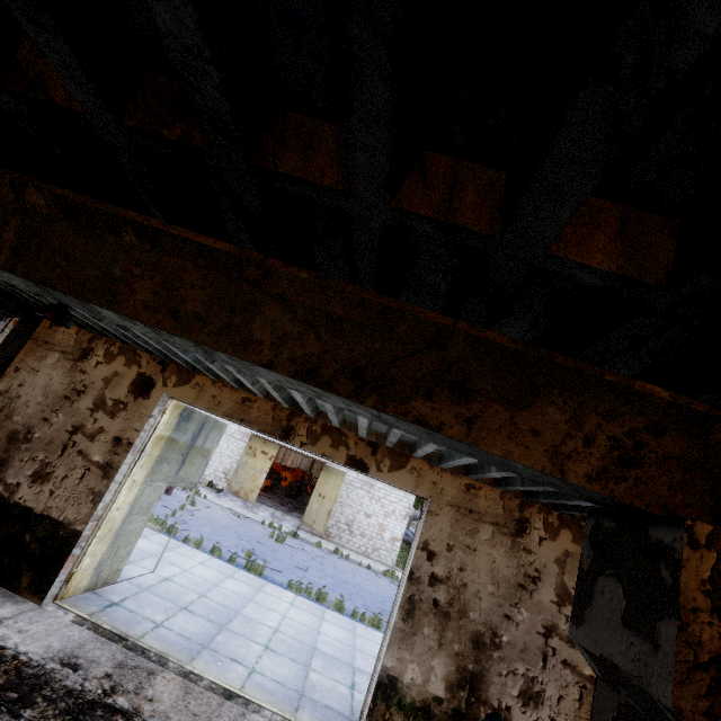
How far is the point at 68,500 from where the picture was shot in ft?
21.4

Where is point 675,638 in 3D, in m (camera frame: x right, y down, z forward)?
(0.95, 0.84, 1.09)

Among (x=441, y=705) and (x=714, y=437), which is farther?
(x=441, y=705)

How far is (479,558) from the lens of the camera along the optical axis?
6.23 m

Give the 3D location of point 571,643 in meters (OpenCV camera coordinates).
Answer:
(3.41, 4.57, 5.82)

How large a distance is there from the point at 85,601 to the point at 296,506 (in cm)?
2500

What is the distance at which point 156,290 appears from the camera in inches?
62.2

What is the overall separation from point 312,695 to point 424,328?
330 inches

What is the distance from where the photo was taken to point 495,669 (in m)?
5.71

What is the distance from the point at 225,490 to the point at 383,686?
21.0m

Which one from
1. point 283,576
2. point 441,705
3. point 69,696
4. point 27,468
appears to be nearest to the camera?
point 69,696

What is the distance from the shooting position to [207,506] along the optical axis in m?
18.7

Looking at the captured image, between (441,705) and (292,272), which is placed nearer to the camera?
(292,272)

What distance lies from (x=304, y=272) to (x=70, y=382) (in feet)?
26.7

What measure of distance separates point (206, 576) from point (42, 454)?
5.68 m

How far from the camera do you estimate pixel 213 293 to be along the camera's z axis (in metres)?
1.54

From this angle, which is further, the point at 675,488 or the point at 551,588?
the point at 551,588

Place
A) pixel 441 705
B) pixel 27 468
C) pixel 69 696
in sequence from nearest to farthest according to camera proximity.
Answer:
pixel 69 696
pixel 441 705
pixel 27 468

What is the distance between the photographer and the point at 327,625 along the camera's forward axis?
1007 cm

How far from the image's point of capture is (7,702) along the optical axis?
4164 mm

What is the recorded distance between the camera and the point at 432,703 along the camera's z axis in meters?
5.57

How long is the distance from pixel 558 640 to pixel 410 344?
703cm

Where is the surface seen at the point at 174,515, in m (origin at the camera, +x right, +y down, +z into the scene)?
(-7.37, 6.12, 14.25)
